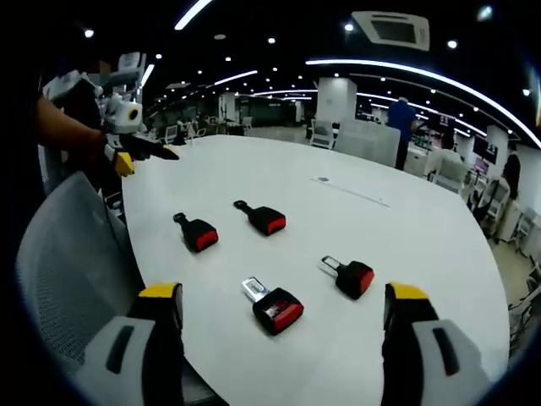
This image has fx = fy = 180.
Query: I want to know how far the spot at pixel x=341, y=113 is from the camera.
Result: ~4.79 m
Query: Of the spot at pixel x=423, y=216 and the spot at pixel x=180, y=92, which lies nearer to the camera?
Result: The spot at pixel x=423, y=216
Query: What distance separates the spot at pixel x=382, y=96 from the camera?
Result: ~4.54 m
Query: What's the range from the camera to the spot at pixel x=428, y=193?
Result: ~0.60 m
Query: does the spot at pixel x=172, y=246 sit closer to the lens than the spot at pixel x=355, y=113 does
(yes/no)
Result: Yes
